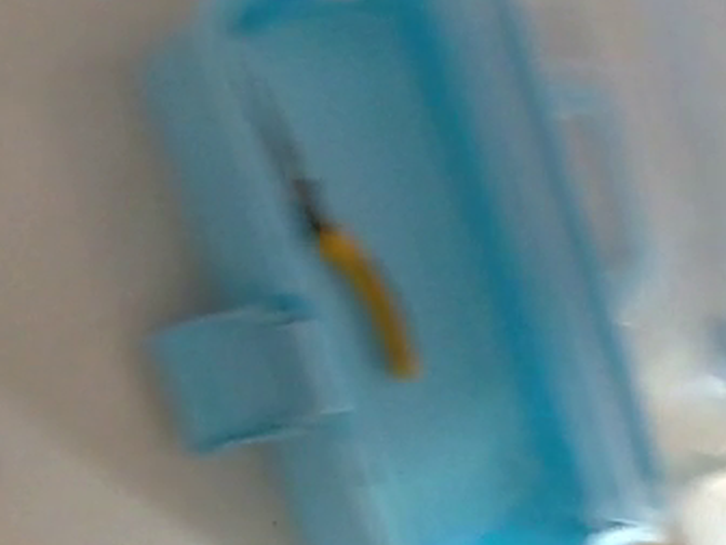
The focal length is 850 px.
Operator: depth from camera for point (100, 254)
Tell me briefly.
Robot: The camera sees point (100, 254) at a depth of 306 mm.
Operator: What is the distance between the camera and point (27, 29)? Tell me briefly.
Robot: Relative to the camera, point (27, 29) sits at a depth of 297 mm.
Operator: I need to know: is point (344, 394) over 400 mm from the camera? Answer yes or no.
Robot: No.
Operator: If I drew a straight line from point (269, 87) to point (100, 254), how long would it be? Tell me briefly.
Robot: Taking depth into account, point (269, 87) and point (100, 254) are 103 mm apart.
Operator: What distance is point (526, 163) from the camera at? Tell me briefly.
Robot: In camera coordinates, point (526, 163) has a depth of 334 mm.
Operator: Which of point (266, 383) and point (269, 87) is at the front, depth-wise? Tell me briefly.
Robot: Of point (269, 87) and point (266, 383), the one nearer the lens is point (266, 383).
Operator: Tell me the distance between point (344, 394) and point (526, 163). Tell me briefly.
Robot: Straight-line distance, point (344, 394) to point (526, 163): 122 mm.
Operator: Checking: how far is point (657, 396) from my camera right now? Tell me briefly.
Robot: Measured from the camera, point (657, 396) is 513 mm away.
